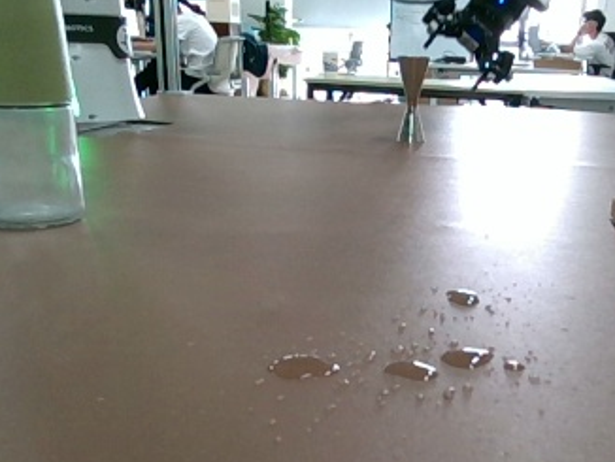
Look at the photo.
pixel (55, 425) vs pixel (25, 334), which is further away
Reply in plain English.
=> That would be pixel (25, 334).
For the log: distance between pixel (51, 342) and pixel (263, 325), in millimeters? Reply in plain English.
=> Looks like 96 mm.
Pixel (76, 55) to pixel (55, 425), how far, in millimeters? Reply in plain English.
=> Straight line: 870 mm.
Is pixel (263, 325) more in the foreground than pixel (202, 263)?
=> Yes.
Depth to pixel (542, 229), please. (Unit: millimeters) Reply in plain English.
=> It's about 564 mm away.
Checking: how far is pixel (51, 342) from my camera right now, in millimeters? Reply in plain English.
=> About 341 mm.
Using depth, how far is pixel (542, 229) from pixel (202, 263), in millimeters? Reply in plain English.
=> That's roughly 270 mm.
